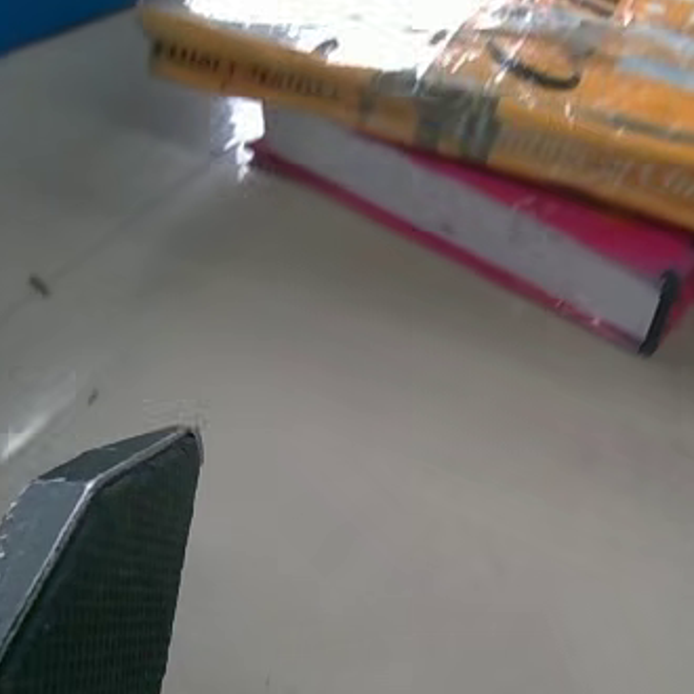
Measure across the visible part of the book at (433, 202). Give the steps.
Actual size ≈ 13.6 cm
Edges: (266, 137), (691, 302)
Size in pixels = √((691 - 266)² + (302 - 137)²) = 456 px
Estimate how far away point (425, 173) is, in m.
0.23
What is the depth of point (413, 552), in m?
0.18
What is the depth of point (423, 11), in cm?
24.4
